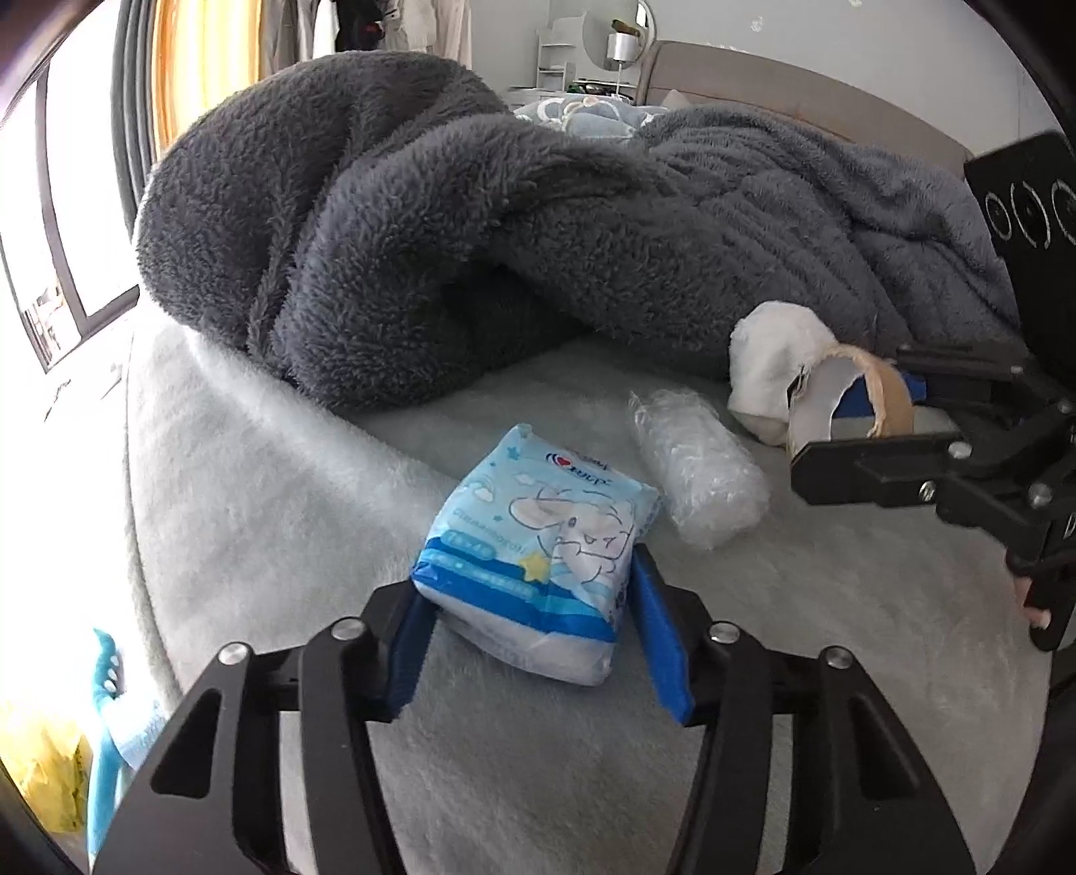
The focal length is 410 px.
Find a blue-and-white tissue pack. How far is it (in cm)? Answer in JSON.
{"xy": [524, 560], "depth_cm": 9.9}
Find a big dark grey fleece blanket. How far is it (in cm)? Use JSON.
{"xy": [360, 223], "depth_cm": 11.1}
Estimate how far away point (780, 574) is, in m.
0.13
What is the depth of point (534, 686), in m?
0.10
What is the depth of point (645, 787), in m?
0.07
